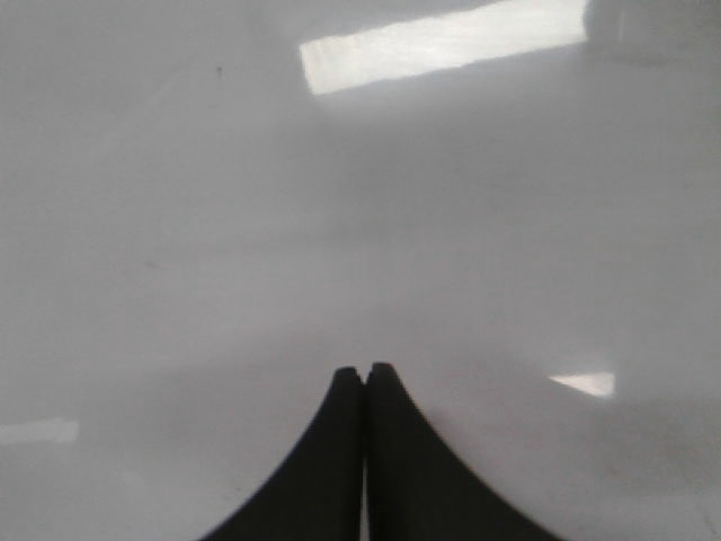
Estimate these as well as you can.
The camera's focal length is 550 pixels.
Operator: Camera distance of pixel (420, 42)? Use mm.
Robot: 174 millimetres
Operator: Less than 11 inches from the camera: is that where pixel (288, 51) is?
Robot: yep
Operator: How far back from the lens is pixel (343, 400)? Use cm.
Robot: 9.7 centimetres
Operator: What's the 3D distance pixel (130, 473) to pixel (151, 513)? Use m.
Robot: 0.015 metres
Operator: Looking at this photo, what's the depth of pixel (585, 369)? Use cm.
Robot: 16.0 centimetres
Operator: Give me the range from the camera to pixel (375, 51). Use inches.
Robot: 6.9 inches
